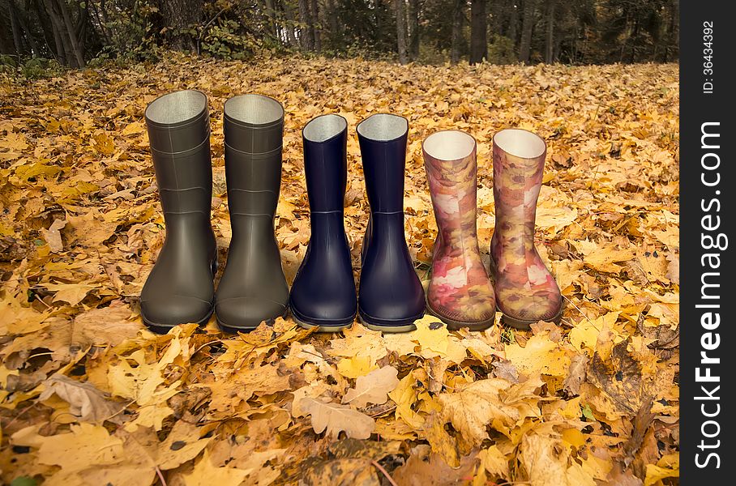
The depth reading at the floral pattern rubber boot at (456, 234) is 0.80 metres.
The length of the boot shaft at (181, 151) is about 0.15 metres.
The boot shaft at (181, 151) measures 0.07 metres across.
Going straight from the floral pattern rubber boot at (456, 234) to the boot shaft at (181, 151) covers 0.37 metres.
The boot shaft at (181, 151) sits 0.75 metres from the camera.
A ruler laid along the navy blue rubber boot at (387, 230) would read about 0.28 metres.
